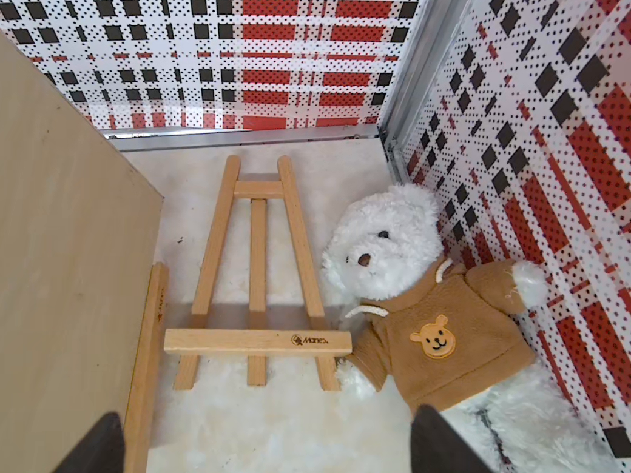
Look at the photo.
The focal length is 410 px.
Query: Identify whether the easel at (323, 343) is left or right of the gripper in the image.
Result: right
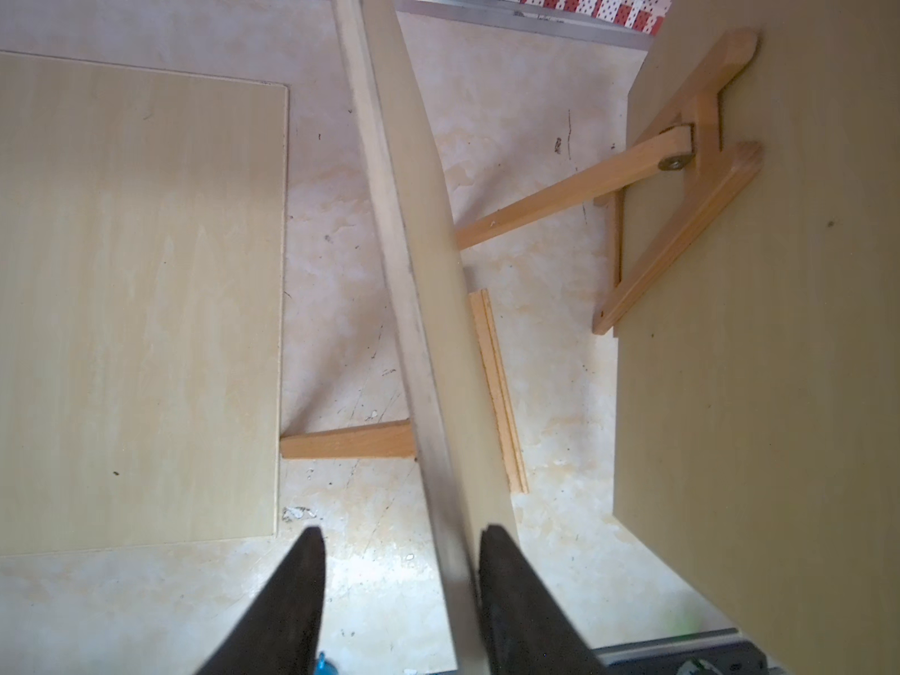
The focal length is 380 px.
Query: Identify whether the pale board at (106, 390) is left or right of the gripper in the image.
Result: left
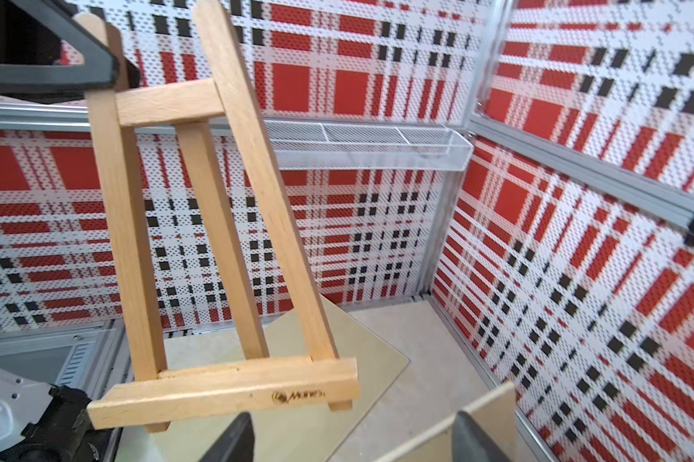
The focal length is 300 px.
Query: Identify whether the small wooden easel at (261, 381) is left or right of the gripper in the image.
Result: left
